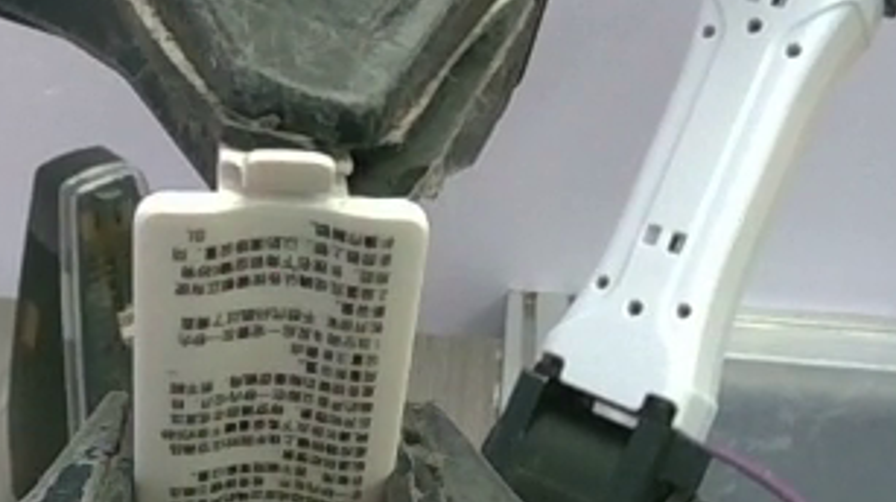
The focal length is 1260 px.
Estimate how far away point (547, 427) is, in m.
0.491
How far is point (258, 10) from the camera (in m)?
0.112
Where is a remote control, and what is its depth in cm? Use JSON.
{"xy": [278, 398], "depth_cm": 11.1}
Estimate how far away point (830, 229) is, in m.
0.775
